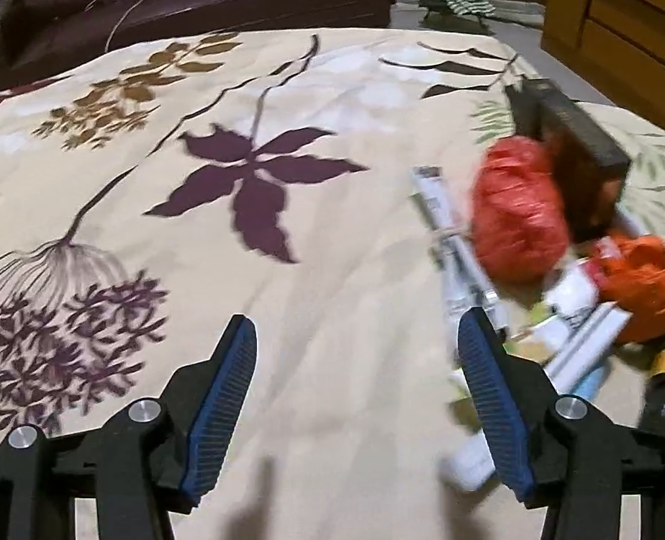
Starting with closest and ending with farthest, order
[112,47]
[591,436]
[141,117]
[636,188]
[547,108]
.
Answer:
[591,436] → [547,108] → [636,188] → [141,117] → [112,47]

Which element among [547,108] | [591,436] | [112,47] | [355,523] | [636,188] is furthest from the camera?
[112,47]

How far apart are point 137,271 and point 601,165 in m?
0.230

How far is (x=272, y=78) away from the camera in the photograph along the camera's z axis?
35.9 centimetres

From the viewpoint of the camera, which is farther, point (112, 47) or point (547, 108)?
point (112, 47)

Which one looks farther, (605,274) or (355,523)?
(605,274)

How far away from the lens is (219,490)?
0.140 m

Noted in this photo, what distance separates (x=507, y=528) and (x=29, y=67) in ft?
6.238

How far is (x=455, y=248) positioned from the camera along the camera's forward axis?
19.4 cm

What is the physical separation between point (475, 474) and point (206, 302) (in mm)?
134

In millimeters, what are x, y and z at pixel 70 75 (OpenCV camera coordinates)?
(-327, -225, 434)

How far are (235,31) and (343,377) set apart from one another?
71.07 inches

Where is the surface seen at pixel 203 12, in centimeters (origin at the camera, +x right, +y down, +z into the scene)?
(-53.3, -100.5, 149.0)

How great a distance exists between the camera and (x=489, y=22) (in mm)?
2060

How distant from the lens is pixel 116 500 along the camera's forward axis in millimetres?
57

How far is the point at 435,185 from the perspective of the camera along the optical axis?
226 mm

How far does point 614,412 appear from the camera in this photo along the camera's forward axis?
146 mm

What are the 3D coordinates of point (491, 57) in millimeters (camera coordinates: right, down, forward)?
(168, -222, 407)

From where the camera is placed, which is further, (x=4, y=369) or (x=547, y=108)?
(x=547, y=108)

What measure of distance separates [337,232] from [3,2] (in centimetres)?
211.6

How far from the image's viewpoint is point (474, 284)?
181 mm

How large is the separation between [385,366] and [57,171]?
26.6cm

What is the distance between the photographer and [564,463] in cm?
6.4
